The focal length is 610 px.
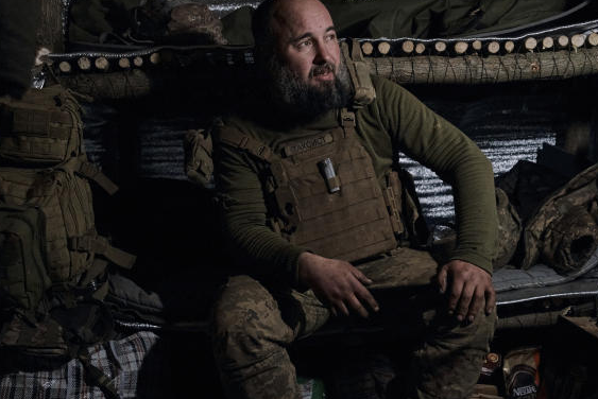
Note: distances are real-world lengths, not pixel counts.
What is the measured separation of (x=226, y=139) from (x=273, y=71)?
14.8 inches

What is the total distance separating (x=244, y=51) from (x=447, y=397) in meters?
2.04

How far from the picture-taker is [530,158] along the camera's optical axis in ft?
14.3

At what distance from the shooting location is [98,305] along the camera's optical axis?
299 centimetres

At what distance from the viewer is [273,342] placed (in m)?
2.39

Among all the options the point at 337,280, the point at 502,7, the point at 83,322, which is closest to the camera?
the point at 337,280

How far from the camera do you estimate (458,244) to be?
8.30ft

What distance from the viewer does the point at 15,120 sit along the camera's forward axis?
2805 mm

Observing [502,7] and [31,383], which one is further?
[502,7]

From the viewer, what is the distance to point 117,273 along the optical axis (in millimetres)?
3285

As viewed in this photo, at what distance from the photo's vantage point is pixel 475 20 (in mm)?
3436

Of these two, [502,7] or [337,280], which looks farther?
[502,7]

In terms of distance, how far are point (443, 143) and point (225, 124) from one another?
1.02m

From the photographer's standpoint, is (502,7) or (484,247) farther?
(502,7)

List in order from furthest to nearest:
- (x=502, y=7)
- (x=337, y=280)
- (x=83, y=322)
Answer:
(x=502, y=7) → (x=83, y=322) → (x=337, y=280)

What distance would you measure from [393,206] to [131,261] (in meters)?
1.40

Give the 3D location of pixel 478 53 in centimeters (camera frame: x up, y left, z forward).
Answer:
(79, -98, 334)

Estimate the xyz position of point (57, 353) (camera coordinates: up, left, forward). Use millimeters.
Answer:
(-657, 1019, 2582)

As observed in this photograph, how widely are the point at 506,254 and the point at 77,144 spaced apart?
229 centimetres

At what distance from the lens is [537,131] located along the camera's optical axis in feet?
14.2

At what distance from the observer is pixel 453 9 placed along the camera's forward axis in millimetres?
3530

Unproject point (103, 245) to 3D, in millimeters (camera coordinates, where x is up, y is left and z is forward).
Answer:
(-235, 974, 3083)

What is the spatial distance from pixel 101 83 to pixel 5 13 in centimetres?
237
